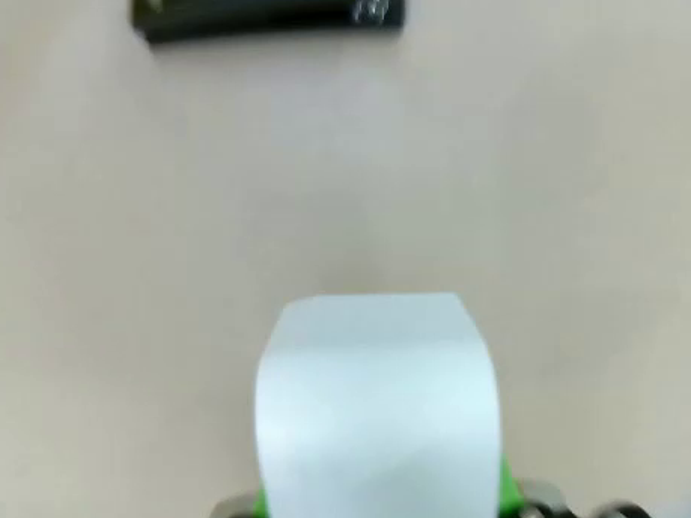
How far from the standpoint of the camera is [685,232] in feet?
0.879

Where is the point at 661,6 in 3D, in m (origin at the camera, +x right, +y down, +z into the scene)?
(0.177, -0.148, 0.251)

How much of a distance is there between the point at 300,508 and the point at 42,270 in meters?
0.226

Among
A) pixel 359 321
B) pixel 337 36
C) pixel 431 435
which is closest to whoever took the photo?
pixel 431 435

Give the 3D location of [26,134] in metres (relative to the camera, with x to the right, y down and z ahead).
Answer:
(-0.168, -0.069, 0.250)

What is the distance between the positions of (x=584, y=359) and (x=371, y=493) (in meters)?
0.218

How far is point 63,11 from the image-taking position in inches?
9.54

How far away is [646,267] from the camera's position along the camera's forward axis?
270 mm

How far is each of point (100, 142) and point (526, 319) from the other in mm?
237

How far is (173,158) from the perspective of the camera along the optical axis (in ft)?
0.838

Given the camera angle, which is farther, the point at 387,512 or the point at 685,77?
the point at 685,77

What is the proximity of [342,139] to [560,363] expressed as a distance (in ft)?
0.539

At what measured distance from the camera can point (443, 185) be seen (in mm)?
261

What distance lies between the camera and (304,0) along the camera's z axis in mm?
209

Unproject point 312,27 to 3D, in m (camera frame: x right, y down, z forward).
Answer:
(-0.016, -0.110, 0.244)

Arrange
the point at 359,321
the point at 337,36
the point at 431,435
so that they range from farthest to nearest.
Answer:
the point at 337,36 → the point at 359,321 → the point at 431,435

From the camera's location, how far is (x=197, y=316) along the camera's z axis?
0.871 feet

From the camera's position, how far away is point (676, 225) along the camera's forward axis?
0.876 feet

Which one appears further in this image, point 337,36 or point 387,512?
point 337,36

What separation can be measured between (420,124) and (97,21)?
0.174 meters

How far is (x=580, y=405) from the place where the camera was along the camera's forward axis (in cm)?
27.8

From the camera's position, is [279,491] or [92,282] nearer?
[279,491]

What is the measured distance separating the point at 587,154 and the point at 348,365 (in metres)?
0.218
